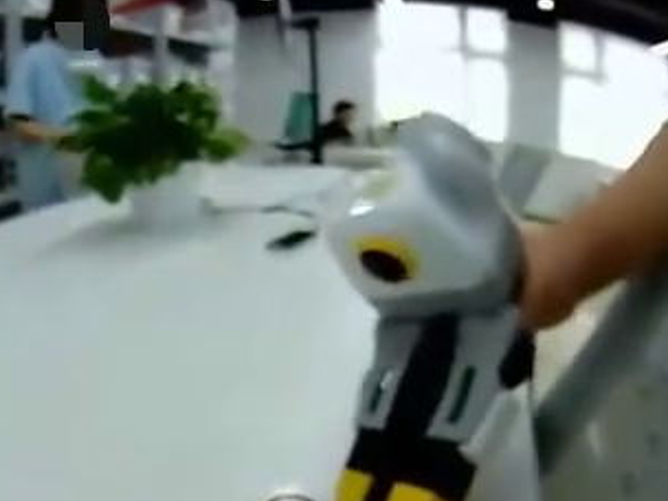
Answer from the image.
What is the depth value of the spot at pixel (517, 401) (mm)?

roughly 350mm

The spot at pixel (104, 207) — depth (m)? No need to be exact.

roughly 1.12m

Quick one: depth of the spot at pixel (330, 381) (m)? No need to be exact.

roughly 0.36m

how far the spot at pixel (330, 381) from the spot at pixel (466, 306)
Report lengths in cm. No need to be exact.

roughly 18cm

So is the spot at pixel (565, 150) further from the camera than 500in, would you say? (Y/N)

N

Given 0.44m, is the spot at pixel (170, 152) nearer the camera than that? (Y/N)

N

